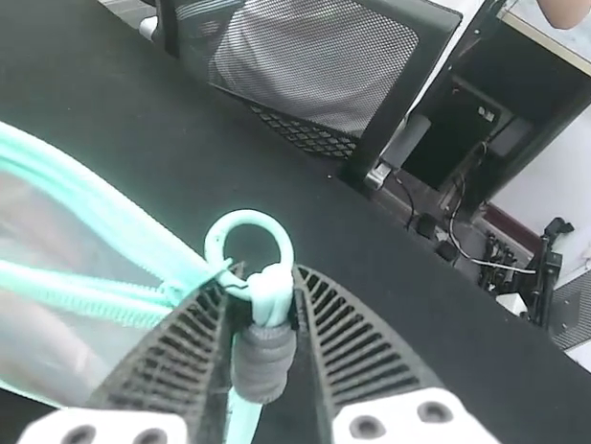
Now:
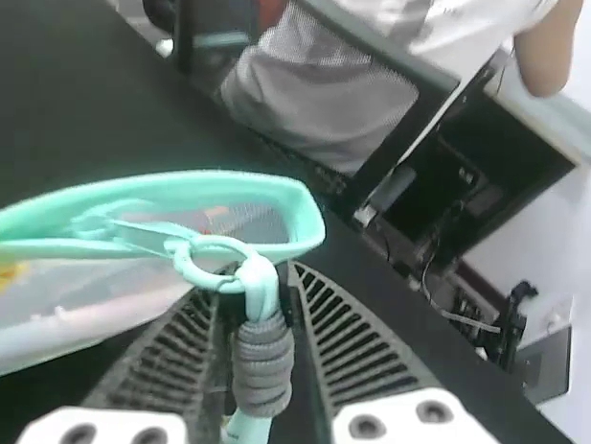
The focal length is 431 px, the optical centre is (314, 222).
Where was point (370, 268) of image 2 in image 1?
[383, 235]
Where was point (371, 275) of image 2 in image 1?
[385, 243]
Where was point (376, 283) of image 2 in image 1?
[391, 250]
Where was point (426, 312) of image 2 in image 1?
[447, 274]
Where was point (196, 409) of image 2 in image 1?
on the gripper
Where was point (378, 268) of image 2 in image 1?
[392, 233]
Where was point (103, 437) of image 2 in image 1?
on the gripper
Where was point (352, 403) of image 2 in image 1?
on the gripper
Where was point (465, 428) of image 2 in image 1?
on the gripper
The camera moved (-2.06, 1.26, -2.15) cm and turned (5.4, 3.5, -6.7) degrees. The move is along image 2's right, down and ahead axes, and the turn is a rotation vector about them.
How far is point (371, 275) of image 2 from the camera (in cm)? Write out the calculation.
In image 1: (385, 243)
Lens distortion: small
Corrected for the turn = (385, 243) rotated by (-5.4, -3.5, 6.7) degrees = (353, 290)
Disparity in x = 353 − 371 = -18 px
Pixels from centre = 353 − 314 = 39 px
Depth = (focal length × move right − pixels from centre × move ahead) ÷ disparity = (431 × (-2.06) − 39 × (-2.15)) ÷ (-18) = (-887.86 − (-83.85)) ÷ (-18) = -804.01 ÷ (-18) = 44.7 cm
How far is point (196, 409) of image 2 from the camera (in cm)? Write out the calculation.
In image 1: it moves with the camera, so can't triangulate
Depth ≈ 8.0 cm
